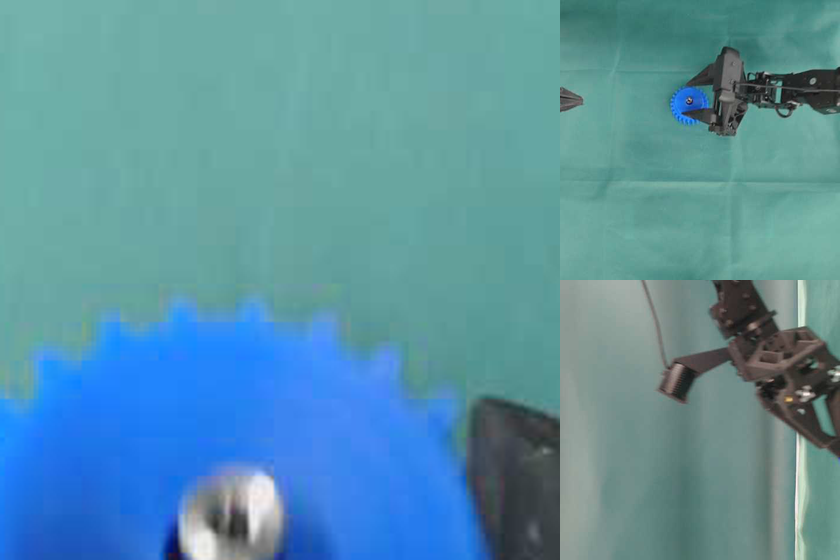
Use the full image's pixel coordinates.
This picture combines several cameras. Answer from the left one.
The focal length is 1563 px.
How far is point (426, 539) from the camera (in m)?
0.179
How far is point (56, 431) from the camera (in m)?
0.184
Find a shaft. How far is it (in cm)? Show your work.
Location: (232, 520)
Endpoints: (176, 527), (281, 538)
Apparent span = √((281 - 176)² + (538 - 527)²) = 106 px
Physical span ≈ 1.2 cm
Depth = focal length · physical span / apparent span = 1563 · 1.2 / 106 = 17.7 cm
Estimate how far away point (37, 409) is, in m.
0.185
